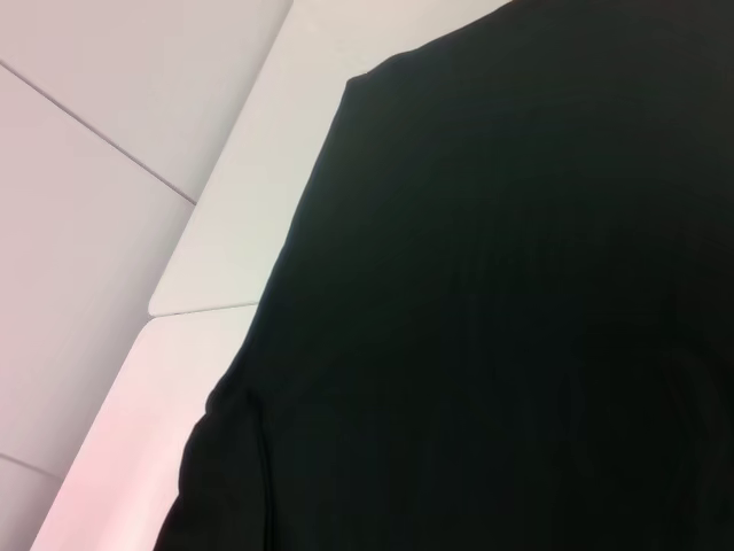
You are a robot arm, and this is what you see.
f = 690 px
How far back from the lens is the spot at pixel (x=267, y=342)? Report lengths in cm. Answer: Approximately 64.0 cm
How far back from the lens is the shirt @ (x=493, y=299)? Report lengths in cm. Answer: Approximately 48.2 cm
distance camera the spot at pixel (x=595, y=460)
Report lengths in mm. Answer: Approximately 372 mm
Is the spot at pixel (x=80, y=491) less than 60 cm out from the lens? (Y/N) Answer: N
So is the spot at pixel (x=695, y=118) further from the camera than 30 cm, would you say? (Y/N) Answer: Y
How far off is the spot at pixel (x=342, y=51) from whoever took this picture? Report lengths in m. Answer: Approximately 0.878 m
